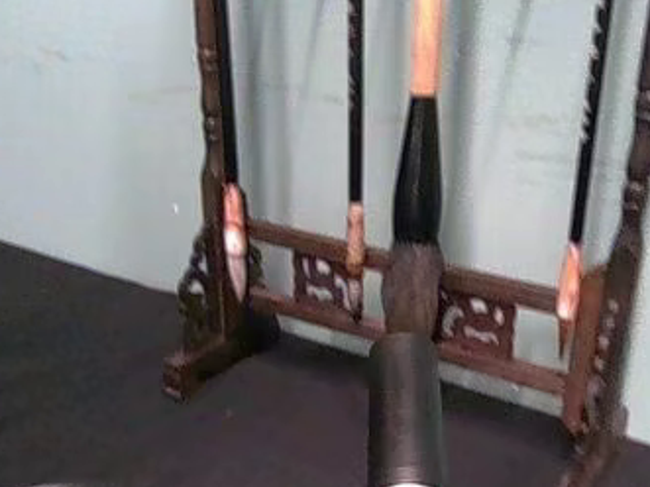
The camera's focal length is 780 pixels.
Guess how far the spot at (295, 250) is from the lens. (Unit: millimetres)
462 mm.

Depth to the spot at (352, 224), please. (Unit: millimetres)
417 mm.

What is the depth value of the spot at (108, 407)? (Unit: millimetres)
479 mm.

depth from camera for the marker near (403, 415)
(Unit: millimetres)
165 mm.

